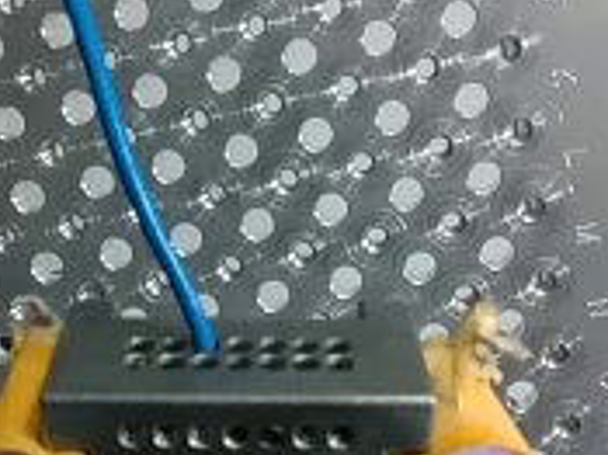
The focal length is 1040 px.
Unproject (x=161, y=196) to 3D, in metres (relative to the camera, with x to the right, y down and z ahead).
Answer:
(-0.038, -0.008, 0.279)

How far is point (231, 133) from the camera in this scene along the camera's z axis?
27.5cm

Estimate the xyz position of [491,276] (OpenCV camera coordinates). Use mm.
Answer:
(49, 13, 277)

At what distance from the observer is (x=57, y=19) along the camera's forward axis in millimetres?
272

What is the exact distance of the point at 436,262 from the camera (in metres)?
0.28

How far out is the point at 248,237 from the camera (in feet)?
0.92

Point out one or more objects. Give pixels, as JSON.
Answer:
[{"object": "black connector", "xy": [231, 387]}, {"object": "blue cable", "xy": [123, 137]}]

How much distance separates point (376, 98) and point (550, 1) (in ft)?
0.16

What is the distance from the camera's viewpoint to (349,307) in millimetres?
282

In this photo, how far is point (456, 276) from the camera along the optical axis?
0.28 meters

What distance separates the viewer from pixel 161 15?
0.27 m

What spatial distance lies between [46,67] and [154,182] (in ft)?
0.14

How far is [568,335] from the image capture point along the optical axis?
27.9 centimetres

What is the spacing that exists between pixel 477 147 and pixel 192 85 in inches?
2.96

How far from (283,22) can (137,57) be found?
0.04 meters
